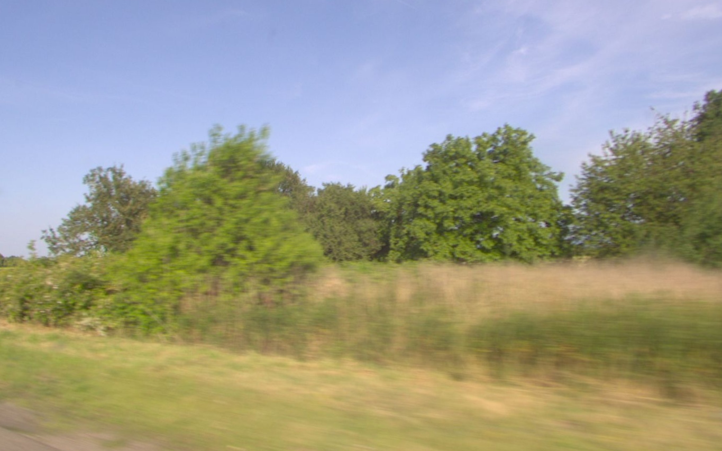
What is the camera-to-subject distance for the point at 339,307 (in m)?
9.64

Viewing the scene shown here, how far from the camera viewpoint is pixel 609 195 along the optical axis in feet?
108

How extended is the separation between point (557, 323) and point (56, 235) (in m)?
25.9

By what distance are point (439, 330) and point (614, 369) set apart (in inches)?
93.6

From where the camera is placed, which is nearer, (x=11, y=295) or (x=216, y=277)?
(x=216, y=277)

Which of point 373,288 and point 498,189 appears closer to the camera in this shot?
point 373,288

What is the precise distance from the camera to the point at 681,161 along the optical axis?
32113 mm

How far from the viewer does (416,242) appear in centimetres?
3971

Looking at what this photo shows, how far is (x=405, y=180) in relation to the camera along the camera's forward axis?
155ft

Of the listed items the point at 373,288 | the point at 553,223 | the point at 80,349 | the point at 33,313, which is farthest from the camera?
the point at 553,223

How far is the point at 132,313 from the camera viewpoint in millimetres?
11997

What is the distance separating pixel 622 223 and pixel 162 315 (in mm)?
29737

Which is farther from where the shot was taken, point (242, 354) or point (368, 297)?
point (368, 297)

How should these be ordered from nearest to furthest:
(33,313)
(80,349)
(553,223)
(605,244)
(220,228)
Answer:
(80,349) → (220,228) → (33,313) → (605,244) → (553,223)

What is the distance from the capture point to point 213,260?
1204cm

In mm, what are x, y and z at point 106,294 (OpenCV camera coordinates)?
(-7097, 1814, 13823)

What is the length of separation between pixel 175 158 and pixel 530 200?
29.3 metres

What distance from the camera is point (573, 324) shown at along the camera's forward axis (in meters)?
7.03

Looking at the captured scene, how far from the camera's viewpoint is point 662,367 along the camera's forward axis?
618cm

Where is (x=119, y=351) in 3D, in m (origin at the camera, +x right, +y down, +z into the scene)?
(-4.23, 2.12, 8.68)

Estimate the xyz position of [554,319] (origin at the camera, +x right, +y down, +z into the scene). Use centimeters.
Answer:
(250, 118, 693)

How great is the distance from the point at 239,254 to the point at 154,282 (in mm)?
2024

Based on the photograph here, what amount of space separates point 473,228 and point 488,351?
30.3 meters
